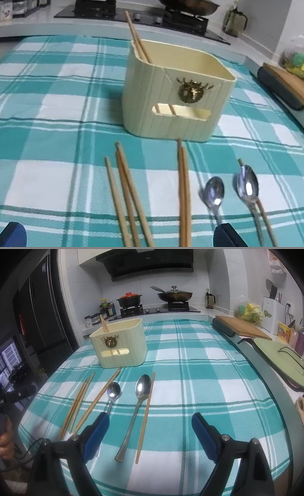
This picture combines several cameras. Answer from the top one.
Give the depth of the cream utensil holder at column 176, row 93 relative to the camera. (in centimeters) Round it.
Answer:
About 33 cm
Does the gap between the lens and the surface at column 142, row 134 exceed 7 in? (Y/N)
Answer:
Y
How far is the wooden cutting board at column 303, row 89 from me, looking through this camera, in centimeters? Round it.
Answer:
About 67 cm
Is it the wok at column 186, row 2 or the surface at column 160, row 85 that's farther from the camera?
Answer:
The wok at column 186, row 2
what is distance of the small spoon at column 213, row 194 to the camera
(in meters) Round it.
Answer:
About 0.28 m
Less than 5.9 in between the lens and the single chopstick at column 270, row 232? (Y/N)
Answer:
N
